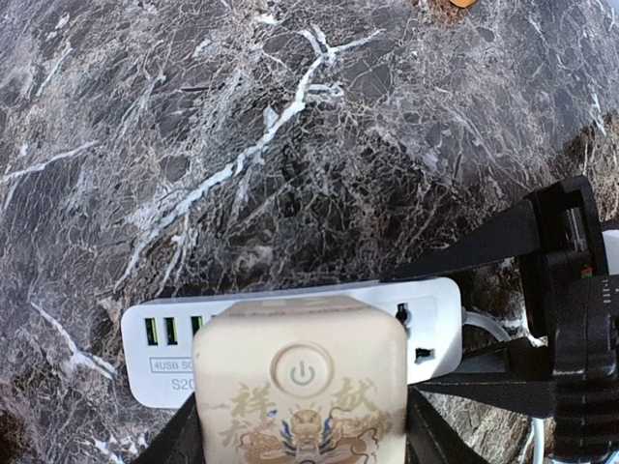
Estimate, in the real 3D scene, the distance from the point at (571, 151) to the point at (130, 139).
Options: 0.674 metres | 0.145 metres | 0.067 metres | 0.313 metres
0.313 metres
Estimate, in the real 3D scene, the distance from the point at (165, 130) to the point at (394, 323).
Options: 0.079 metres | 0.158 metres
0.158 metres
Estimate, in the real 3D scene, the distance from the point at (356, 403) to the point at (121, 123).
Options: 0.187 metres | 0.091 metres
0.187 metres
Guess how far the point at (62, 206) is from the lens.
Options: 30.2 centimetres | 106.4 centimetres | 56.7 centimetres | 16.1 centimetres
16.1 centimetres
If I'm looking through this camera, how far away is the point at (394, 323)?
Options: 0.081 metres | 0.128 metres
0.081 metres
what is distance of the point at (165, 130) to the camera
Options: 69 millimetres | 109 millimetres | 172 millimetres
172 millimetres
